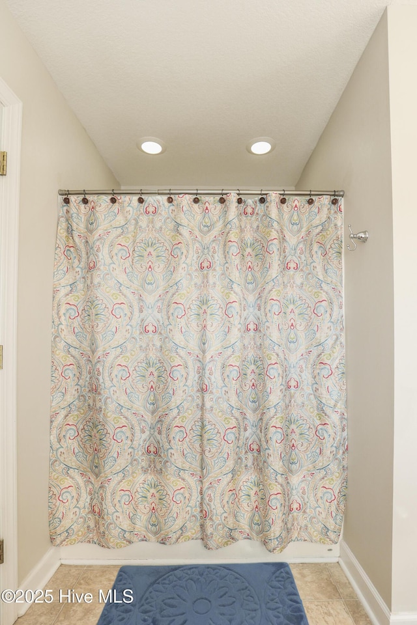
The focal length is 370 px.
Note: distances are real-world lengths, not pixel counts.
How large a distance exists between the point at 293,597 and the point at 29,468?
4.35 ft

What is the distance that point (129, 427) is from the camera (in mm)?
1894

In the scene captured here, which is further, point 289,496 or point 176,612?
point 289,496

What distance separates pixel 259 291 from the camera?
1935mm

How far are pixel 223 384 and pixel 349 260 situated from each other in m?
0.90

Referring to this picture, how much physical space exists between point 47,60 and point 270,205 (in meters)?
1.28

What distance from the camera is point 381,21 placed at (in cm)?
153

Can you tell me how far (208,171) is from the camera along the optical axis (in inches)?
115

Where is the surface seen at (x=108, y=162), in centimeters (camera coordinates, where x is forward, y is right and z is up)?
(279, -76, 114)

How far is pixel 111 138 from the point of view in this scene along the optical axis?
7.97 ft

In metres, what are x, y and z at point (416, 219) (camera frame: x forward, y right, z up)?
(1.42, 0.80, 0.36)

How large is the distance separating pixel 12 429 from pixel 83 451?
0.49 metres

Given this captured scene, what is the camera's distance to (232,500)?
1894 mm

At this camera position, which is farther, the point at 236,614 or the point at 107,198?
the point at 107,198

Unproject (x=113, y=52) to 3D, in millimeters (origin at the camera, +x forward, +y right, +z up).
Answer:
(1707, -442, 1207)

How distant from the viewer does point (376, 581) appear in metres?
1.54

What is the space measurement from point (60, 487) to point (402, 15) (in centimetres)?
262

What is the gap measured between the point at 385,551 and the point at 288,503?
513 mm

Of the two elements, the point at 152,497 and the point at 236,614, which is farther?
the point at 152,497

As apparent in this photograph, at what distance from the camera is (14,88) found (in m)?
1.53

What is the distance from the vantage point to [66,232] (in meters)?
1.94
